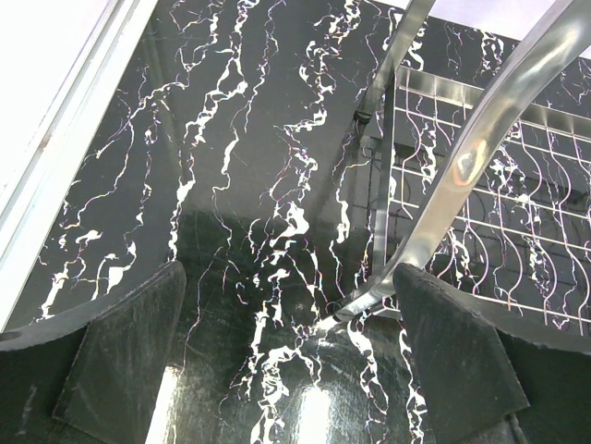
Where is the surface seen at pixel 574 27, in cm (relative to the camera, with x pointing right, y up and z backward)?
(10.4, 7.4, -13.4)

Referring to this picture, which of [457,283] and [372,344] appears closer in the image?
[372,344]

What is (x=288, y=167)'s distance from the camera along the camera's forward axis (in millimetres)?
422

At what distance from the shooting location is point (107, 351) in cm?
8.5

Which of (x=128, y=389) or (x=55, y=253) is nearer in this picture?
(x=128, y=389)

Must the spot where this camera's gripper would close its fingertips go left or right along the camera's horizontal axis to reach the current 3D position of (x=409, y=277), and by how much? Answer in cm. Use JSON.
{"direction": "right", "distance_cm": 4.4}

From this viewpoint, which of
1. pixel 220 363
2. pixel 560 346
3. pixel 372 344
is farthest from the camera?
pixel 372 344

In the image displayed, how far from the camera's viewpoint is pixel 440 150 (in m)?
0.47

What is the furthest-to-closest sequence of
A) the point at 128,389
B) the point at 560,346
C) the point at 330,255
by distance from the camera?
the point at 330,255, the point at 128,389, the point at 560,346

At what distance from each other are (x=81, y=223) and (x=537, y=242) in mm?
520

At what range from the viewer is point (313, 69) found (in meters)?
0.49

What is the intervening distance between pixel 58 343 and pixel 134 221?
1.056ft

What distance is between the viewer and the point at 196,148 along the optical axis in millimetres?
411

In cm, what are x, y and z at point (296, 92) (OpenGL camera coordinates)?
(0.0, 17.4, -47.0)

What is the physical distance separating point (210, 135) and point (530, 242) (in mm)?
409

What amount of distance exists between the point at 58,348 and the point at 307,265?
317 millimetres

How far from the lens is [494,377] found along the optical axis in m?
0.08

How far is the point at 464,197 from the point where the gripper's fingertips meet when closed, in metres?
0.11

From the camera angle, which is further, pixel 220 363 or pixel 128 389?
pixel 220 363

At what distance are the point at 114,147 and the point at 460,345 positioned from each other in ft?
1.33

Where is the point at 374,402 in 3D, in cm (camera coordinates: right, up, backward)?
(7.3, -16.7, -33.6)

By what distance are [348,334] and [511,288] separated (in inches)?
8.03

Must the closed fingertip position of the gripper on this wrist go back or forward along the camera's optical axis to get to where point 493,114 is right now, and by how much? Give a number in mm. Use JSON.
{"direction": "forward", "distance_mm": 19}

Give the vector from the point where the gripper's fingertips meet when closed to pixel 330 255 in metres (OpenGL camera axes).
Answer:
(0.038, -0.013, -0.238)

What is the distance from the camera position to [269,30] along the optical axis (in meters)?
0.51

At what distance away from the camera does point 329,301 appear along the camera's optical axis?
0.37 meters

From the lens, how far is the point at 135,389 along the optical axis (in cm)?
10.0
